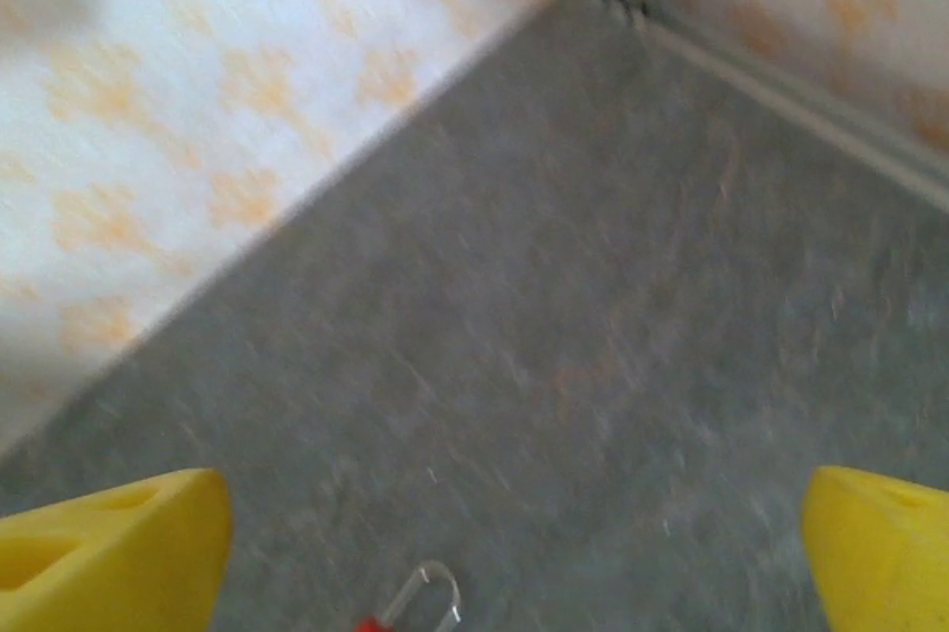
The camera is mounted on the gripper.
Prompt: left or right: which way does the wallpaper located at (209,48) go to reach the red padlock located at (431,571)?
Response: Right.

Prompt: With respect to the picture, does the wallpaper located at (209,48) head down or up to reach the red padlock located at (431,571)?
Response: Down.

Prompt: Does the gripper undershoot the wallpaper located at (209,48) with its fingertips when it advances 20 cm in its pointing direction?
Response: Yes.

